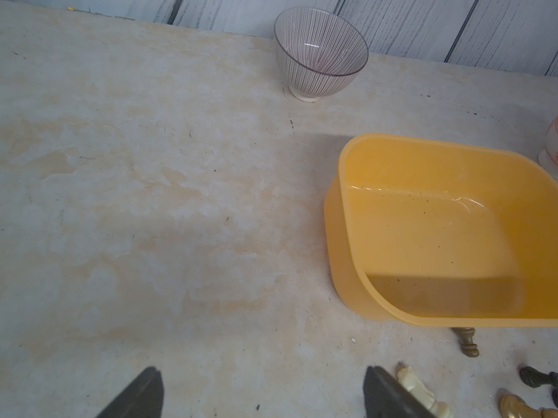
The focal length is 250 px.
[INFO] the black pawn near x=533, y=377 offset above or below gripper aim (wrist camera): 5.0 inches down
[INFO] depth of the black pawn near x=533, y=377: 9.0 inches
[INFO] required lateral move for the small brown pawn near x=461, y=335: right
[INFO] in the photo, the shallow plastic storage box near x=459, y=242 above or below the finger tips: above
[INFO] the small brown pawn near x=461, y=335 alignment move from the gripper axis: 7.7 inches right; 4.0 inches down
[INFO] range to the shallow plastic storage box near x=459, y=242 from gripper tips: 11.6 inches
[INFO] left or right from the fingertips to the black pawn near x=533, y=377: right
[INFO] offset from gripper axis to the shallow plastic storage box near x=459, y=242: 9.0 inches right; 1.9 inches down
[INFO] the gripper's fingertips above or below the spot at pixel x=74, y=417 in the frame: above
